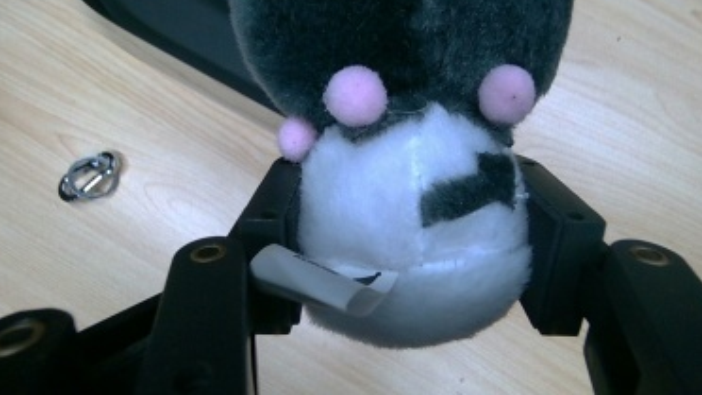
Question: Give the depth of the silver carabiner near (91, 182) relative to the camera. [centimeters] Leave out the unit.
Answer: 29.1

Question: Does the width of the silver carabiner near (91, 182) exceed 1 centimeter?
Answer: yes

